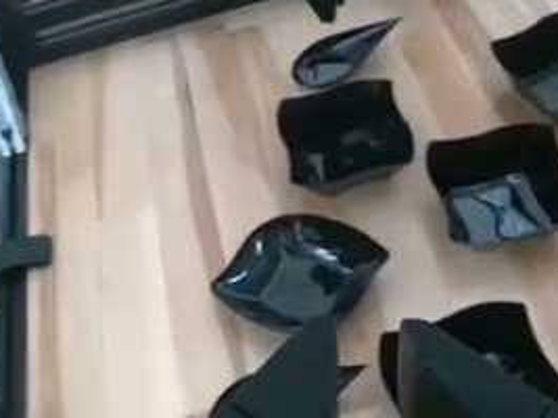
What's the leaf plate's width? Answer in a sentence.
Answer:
The real-world width of the leaf plate is close to 8.5 centimeters.
